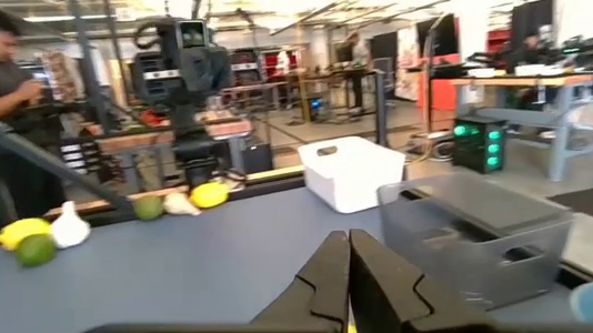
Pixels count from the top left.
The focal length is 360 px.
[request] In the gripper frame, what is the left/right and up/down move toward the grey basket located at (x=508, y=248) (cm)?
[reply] right by 17.7 centimetres, down by 11.3 centimetres
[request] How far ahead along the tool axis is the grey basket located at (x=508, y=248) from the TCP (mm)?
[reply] ~198 millimetres
